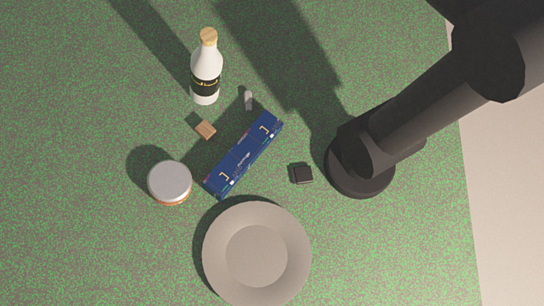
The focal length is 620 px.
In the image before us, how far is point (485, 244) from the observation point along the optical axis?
224.4 centimetres

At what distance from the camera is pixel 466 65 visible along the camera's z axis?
0.716m

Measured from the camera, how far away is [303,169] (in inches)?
49.00

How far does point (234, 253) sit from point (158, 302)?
0.164 m

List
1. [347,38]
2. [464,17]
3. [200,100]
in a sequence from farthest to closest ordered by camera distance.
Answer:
1. [347,38]
2. [200,100]
3. [464,17]

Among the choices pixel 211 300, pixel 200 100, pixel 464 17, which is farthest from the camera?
pixel 200 100

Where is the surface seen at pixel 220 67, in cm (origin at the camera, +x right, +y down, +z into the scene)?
(-9.6, -15.9, 115.2)

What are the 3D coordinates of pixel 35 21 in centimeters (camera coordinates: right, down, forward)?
(-49.1, -27.3, 128.6)

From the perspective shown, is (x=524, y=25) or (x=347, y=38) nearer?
(x=524, y=25)

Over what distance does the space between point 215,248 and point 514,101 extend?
172.6cm

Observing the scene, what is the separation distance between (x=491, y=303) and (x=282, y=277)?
128.5cm

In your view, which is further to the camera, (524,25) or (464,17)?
(464,17)

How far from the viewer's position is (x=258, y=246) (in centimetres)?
118.6

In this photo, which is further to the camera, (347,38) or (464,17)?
(347,38)

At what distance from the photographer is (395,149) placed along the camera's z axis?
3.399 ft

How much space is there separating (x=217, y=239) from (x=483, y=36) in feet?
2.196

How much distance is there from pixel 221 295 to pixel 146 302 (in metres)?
0.137

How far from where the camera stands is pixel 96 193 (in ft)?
3.879

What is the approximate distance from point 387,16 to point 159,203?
2.179ft

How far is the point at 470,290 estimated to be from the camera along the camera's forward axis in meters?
1.218

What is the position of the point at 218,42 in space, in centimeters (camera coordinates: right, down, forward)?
(-11.4, -23.7, 132.8)

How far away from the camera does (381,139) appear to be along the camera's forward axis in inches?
40.51

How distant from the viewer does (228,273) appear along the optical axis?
1160 millimetres
